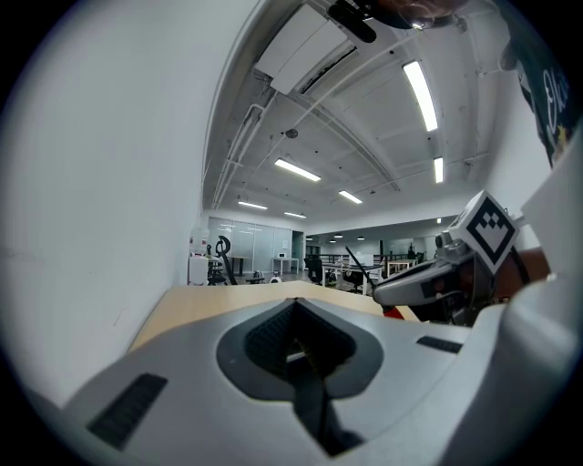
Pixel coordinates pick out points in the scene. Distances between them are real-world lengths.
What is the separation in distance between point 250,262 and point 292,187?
2.828 metres

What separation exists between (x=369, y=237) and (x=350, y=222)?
84.0 centimetres

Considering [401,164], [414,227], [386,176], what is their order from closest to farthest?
[401,164], [386,176], [414,227]

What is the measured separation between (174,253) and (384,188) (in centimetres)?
530.2

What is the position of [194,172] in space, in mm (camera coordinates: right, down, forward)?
(-983, -601, 1143)

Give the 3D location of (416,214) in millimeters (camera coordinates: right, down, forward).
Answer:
(4061, -587, 3583)

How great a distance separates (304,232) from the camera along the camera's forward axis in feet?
14.910

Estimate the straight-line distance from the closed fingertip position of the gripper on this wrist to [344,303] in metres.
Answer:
0.643

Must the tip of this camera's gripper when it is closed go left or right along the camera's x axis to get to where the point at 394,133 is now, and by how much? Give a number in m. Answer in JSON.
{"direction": "right", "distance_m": 1.919}

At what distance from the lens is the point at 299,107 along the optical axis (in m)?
1.714

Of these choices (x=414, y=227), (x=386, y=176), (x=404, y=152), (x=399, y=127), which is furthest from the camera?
(x=414, y=227)

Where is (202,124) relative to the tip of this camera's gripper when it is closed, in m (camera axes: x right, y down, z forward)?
(-0.722, -0.915, 0.697)

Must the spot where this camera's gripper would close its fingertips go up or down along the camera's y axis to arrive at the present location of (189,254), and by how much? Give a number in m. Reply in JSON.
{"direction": "down", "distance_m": 0.256}

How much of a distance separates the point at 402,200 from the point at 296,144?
3.935 metres

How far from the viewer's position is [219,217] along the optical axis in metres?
3.957

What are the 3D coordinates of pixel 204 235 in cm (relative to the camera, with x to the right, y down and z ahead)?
(-127.0, 4.4, 178.5)

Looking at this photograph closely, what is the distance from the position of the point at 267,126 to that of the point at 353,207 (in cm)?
374.4

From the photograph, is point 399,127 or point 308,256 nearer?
point 399,127

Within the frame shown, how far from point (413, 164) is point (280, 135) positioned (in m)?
3.314

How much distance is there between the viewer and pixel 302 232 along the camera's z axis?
4.567 m

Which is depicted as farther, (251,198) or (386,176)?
(251,198)

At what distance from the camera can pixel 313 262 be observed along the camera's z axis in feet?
10.494

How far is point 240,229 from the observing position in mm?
4263

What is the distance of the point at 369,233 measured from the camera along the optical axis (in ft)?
14.304

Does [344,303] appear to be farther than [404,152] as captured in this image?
No

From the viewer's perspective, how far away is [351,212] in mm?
4564

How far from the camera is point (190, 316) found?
1.268 ft
